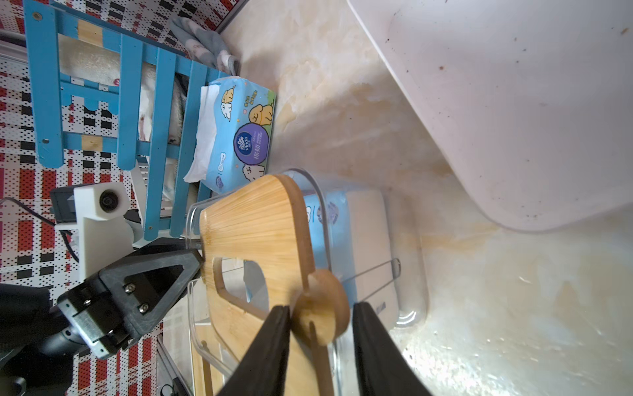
Please say if the blue crib is on the left or right of the tool.
1. right 2. left
Answer: 2. left
Which vertical adjustment, up or down in the camera picture, aims the jaws straight at the blue crib?
1. down 2. up
Answer: 2. up
Along the gripper's pointing direction, how far is the fingertip plane from the blue crib?
1. 230mm 2. 146mm 3. 93mm
Answer: 1. 230mm
